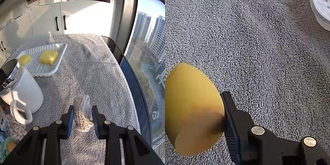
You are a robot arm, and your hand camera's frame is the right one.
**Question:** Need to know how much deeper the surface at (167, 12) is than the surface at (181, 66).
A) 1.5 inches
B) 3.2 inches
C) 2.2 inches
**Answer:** B

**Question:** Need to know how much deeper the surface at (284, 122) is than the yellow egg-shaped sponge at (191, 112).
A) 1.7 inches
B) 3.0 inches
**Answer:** B

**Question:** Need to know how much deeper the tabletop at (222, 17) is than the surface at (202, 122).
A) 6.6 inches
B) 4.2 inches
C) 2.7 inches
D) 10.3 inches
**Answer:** B

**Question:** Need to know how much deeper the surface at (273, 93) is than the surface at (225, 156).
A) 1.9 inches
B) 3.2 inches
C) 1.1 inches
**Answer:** C

